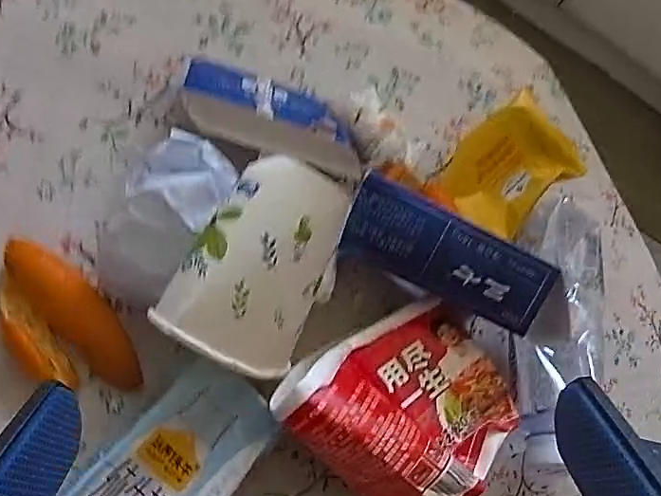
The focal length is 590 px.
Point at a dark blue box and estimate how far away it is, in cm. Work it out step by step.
Location: (450, 261)
Opposite edges: (433, 295), (466, 220)
Size in the image = sqrt((466 - 433)**2 + (295 - 220)**2) = 82 px
Actual size ~ 3.9 cm
Distance from the camera = focal length * actual size / size in the image = 590 * 3.9 / 82 = 28.1 cm
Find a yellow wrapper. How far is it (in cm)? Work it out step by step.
Location: (512, 166)
Opposite edges: (468, 130), (538, 203)
Size in the image = sqrt((538 - 468)**2 + (203 - 130)**2) = 101 px
Actual size ~ 6.9 cm
Distance from the camera = focal length * actual size / size in the image = 590 * 6.9 / 101 = 40.3 cm
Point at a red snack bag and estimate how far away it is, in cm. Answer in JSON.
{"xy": [403, 413], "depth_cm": 23.1}
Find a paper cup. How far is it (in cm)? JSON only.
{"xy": [251, 266], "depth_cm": 21.6}
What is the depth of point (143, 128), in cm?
31.3
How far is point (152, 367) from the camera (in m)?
0.26
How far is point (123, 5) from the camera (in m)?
0.34
